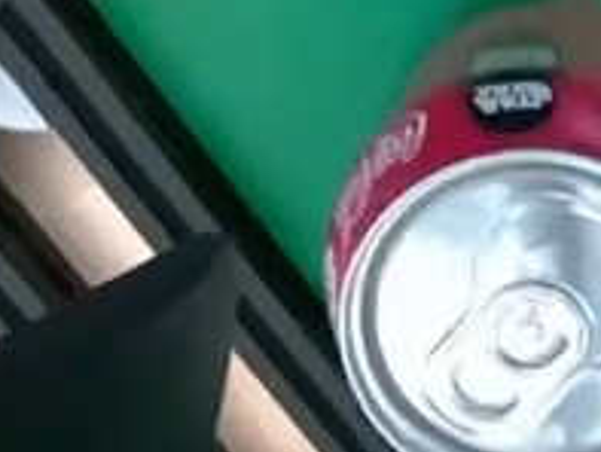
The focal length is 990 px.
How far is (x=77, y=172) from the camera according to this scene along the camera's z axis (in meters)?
0.250

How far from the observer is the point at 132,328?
0.086 metres

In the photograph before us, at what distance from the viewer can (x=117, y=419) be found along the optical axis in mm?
84

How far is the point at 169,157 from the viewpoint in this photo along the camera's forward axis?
0.789ft

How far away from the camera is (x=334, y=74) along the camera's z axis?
240mm

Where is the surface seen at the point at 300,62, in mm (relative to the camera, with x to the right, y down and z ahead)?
(1, -40, 241)

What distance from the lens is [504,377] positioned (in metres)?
0.122

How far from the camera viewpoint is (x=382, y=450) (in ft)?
0.838

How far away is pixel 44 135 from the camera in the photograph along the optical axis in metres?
0.247

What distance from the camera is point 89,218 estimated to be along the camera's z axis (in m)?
0.254

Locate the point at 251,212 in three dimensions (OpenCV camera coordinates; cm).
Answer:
(-1.1, -0.4, 25.6)

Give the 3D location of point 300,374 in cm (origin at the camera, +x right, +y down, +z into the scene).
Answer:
(0.1, 3.6, 25.3)
